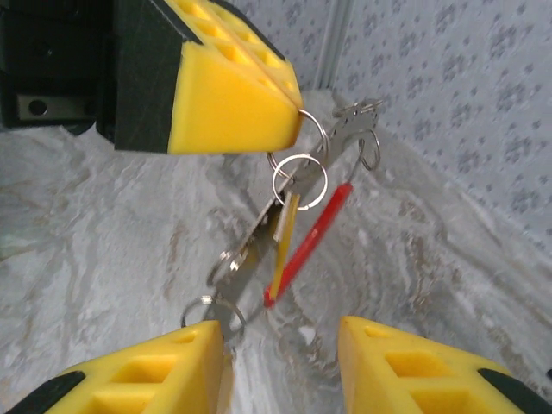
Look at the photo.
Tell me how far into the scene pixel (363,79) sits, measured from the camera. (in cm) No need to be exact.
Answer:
80 centimeters
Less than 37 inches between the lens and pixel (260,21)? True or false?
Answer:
True
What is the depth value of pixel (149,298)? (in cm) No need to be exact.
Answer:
38 centimeters
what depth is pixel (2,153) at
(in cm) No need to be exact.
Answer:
52 centimeters
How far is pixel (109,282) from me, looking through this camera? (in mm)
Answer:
389 millimeters
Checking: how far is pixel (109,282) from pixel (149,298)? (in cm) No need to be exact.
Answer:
5 centimeters
